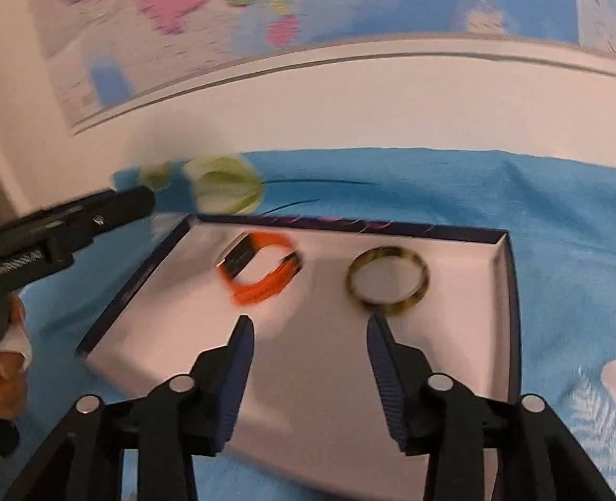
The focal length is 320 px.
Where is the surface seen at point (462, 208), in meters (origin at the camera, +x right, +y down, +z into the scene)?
(0.146, -0.039, 0.279)

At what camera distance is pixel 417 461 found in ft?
0.446

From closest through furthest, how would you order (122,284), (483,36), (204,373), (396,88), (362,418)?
(204,373) < (362,418) < (483,36) < (396,88) < (122,284)

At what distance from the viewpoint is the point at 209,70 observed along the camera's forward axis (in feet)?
1.032

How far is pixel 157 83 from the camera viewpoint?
350 mm

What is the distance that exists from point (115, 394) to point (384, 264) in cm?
23.9

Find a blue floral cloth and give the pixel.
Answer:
[597,257]

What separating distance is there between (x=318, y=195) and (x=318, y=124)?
3.00 inches

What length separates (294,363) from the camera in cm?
20.1

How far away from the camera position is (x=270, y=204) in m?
0.379

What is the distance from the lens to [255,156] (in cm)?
36.1

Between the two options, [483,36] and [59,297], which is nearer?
[483,36]

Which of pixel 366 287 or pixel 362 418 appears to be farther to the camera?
pixel 366 287

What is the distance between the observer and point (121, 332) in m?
0.240

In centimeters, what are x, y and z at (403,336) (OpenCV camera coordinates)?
(6.1, 5.5, 19.7)

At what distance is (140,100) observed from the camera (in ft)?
1.243

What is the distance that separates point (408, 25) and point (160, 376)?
346 millimetres

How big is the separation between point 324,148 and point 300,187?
0.164 feet
